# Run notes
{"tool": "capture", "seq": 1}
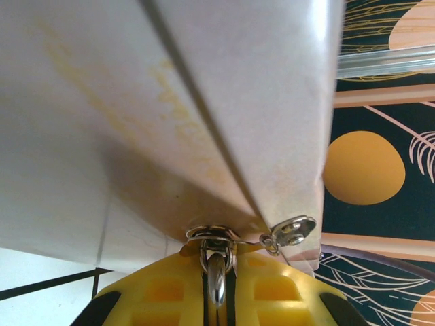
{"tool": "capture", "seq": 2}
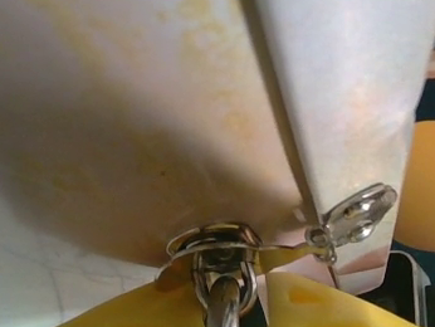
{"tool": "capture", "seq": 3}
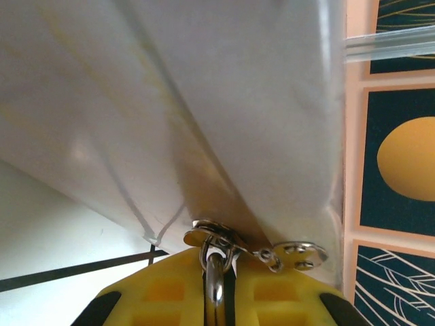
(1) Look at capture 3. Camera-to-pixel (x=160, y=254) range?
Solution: about 156 mm
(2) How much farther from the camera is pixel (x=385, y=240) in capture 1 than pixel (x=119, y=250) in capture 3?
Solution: 455 mm
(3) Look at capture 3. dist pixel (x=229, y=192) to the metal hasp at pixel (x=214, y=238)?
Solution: about 19 mm
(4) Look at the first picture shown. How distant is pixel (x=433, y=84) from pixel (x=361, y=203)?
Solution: about 318 mm
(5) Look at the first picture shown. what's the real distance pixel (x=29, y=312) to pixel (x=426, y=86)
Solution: about 793 mm
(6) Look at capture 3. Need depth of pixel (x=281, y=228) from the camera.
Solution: about 69 mm
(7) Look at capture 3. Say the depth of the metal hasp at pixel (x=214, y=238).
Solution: about 76 mm
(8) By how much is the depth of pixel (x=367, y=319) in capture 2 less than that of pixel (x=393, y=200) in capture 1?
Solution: 521 mm
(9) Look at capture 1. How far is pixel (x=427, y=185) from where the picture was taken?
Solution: about 577 mm
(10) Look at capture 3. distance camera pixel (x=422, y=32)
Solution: about 563 mm
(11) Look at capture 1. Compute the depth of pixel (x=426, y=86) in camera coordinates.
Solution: about 613 mm
